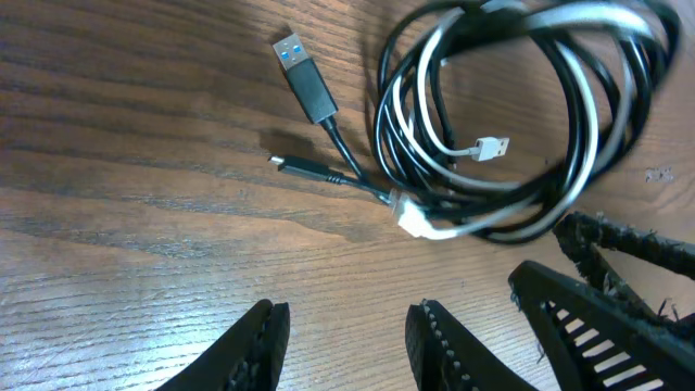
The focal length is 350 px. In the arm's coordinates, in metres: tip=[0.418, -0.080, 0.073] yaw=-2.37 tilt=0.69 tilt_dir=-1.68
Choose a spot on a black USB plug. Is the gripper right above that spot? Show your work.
Black USB plug: at (307, 85)
Going straight down, the gripper lands at: (252, 262)
Offset right in the image ≈ 0.023 m
Offset up in the image ≈ 0.082 m
Image right, in the arm's axes = (cos(yaw), sin(yaw)) = (cos(-2.37), sin(-2.37)) = (-0.717, -0.697)
Image up, in the arm's axes = (-sin(yaw), cos(yaw)) = (0.697, -0.717)
Move = offset right × image right + offset up × image up = 0.023 × (-0.717, -0.697) + 0.082 × (0.697, -0.717) = (0.041, -0.075) m
Goal = tip + move = (0.418, -0.080) + (0.041, -0.075) = (0.459, -0.155) m
Length of the move = √(0.041² + (-0.075)²) = 0.085 m
Lined up (within 0.02 m)? 0.085 ≥ 0.02, so no
